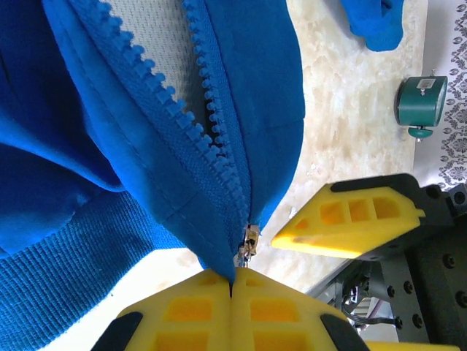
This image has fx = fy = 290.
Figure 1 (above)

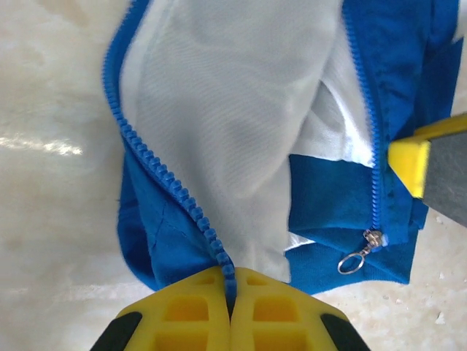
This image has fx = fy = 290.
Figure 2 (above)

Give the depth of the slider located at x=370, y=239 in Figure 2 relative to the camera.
From where the picture was taken, the slider located at x=370, y=239 in Figure 2 is about 8.0 in away.

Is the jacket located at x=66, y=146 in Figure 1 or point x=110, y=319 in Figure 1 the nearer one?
Of the jacket located at x=66, y=146 in Figure 1 and point x=110, y=319 in Figure 1, the shallower in depth is the jacket located at x=66, y=146 in Figure 1.

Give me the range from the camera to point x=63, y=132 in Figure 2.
From the lens, point x=63, y=132 in Figure 2 is about 5.7 in away.

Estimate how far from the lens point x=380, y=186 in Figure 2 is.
Relative to the camera, point x=380, y=186 in Figure 2 sits at a depth of 7.4 in.

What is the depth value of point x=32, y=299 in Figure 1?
The distance between the lens and point x=32, y=299 in Figure 1 is 4.3 in.

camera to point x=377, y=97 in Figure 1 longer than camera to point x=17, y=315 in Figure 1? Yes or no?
Yes

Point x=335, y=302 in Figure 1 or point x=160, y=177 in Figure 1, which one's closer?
Between point x=160, y=177 in Figure 1 and point x=335, y=302 in Figure 1, the one that comes first in depth is point x=160, y=177 in Figure 1.

